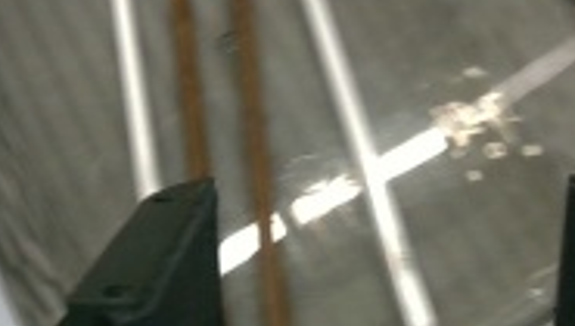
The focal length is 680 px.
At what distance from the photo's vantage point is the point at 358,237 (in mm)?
214

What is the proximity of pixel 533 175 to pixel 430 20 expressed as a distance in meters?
0.066

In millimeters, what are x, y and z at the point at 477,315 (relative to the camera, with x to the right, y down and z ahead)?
(60, 48, 208)

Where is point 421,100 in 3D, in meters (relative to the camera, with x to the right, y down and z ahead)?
(0.046, -0.021, 0.230)

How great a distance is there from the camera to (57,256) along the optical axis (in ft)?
0.695

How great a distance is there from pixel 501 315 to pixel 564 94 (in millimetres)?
82

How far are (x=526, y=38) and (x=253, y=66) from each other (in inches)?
3.86

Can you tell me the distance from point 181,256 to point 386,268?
13.8 cm

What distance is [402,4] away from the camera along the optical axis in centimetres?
24.1

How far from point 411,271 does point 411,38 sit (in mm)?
83

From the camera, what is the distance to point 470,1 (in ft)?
0.792

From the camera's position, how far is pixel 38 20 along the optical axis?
0.239m

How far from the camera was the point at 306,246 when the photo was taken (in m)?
0.214

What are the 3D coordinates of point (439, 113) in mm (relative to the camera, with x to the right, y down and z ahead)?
(53, -17, 229)

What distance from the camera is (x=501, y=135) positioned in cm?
22.7

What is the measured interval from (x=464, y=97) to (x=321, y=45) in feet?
0.173

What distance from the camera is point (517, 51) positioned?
0.236 metres

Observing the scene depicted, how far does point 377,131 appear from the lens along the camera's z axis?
0.227 m
